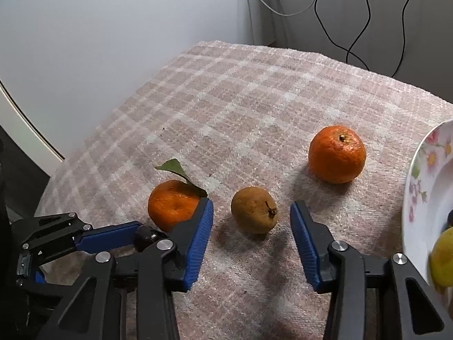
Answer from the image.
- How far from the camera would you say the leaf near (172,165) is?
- 137 mm.
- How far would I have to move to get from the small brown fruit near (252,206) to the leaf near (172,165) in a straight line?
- 61 mm.
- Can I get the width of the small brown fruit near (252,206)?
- 28 mm.
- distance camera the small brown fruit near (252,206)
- 119 mm.
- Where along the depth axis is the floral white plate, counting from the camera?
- 97 mm.
